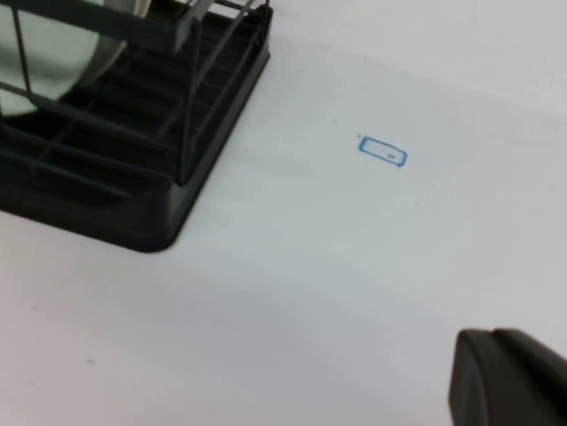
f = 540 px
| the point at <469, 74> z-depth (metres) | 0.53 |
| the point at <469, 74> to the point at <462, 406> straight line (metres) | 0.48 |
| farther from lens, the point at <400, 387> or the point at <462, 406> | point at <400, 387> |
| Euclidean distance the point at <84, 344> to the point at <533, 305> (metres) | 0.27 |
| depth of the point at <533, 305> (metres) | 0.35 |
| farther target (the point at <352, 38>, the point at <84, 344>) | point at <352, 38> |
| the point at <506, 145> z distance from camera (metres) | 0.48 |
